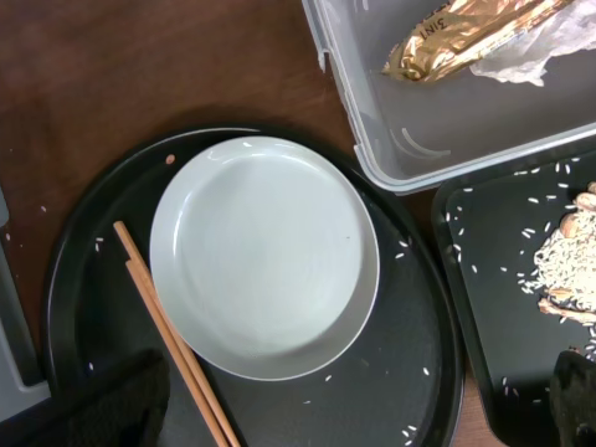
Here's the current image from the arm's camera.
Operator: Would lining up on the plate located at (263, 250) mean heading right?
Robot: No.
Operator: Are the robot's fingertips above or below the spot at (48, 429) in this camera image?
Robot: Above.
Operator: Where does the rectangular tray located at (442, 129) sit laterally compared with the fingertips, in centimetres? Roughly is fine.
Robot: 6 right
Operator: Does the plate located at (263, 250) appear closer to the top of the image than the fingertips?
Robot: Yes.
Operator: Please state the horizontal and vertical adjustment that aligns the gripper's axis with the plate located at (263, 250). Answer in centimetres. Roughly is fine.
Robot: 8 left, 8 down
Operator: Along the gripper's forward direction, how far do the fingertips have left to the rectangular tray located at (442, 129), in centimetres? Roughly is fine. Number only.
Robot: 22
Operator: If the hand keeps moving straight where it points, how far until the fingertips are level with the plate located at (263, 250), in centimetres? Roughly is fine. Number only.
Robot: 21
